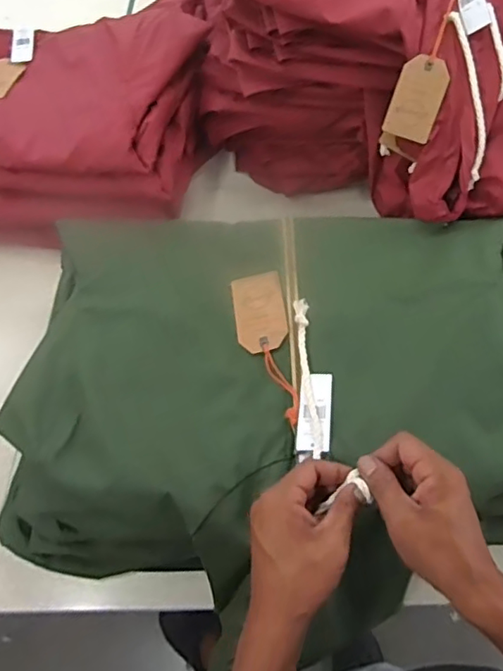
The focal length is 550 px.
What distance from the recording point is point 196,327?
0.64 metres

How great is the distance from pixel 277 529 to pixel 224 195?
0.56m

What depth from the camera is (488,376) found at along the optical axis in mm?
555

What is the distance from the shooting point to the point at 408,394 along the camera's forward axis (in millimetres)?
575

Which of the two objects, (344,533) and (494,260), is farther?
(494,260)

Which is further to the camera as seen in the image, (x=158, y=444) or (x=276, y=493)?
(x=158, y=444)

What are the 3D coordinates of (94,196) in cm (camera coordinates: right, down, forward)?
(-21.9, -19.9, 77.7)

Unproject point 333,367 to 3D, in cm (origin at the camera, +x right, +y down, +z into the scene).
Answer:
(9.0, 3.2, 60.1)

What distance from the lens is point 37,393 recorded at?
1.996 ft

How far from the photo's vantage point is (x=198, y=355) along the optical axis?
61.9cm

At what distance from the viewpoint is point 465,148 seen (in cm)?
63.1

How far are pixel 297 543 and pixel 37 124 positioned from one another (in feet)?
2.11

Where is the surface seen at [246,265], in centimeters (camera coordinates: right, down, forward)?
(-0.4, -8.8, 67.8)

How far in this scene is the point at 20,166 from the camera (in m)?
0.76

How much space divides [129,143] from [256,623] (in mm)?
570

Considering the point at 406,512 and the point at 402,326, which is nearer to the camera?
the point at 406,512

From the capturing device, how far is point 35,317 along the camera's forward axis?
2.743ft

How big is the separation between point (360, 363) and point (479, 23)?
1.417 ft

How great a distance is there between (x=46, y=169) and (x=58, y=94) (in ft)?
0.38

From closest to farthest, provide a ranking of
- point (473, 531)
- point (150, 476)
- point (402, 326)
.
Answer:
point (473, 531) → point (150, 476) → point (402, 326)

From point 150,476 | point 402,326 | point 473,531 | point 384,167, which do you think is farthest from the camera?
point 384,167

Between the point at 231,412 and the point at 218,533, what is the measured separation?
0.11 m

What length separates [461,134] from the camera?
629 mm
